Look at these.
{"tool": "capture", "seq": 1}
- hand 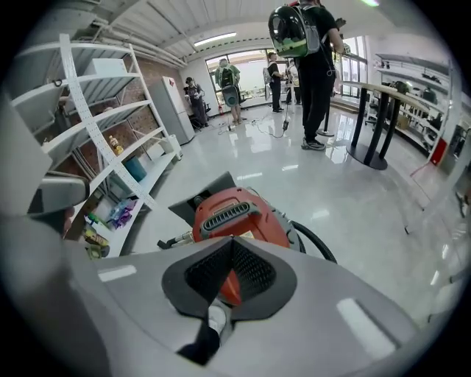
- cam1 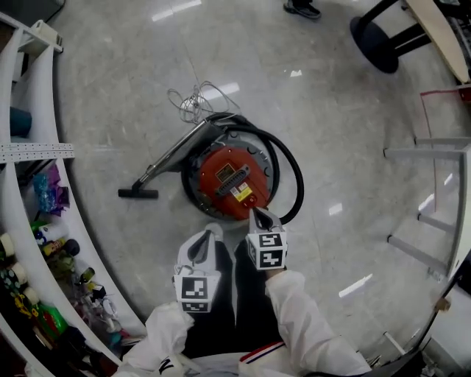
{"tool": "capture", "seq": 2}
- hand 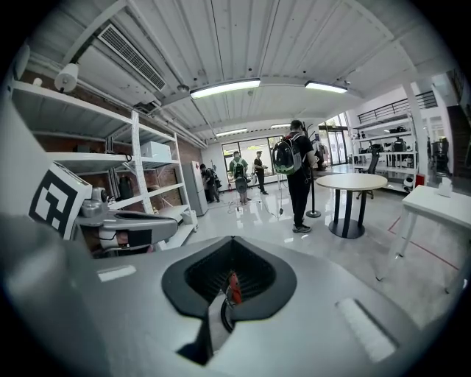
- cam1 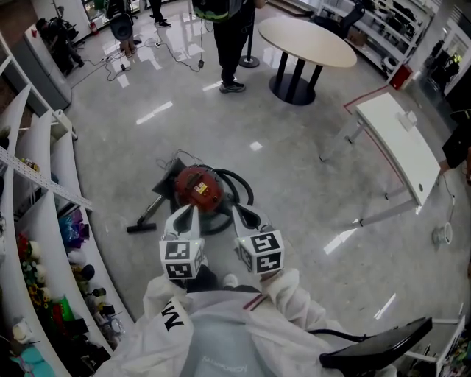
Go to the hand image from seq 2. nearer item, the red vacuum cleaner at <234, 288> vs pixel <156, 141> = red vacuum cleaner at <234, 288>
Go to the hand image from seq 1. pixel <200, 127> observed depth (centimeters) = 326
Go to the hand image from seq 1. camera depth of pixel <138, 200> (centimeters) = 87
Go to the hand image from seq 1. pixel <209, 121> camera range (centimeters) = 371
